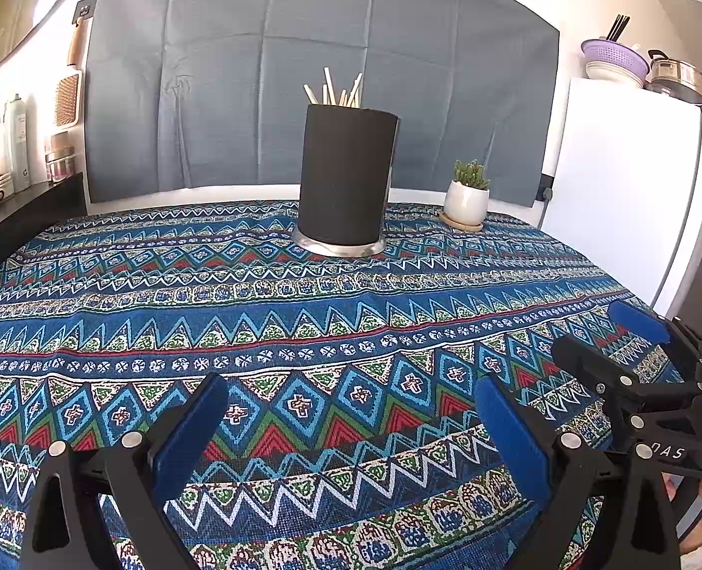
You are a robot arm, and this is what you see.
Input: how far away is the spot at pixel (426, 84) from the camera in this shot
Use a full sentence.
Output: The distance from the camera to the spot at pixel (426, 84) is 0.554 m.
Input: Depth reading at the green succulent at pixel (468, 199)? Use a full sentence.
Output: The range from the camera to the green succulent at pixel (468, 199) is 0.479 m.
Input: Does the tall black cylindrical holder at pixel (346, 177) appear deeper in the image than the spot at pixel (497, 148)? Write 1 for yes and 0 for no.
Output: 0
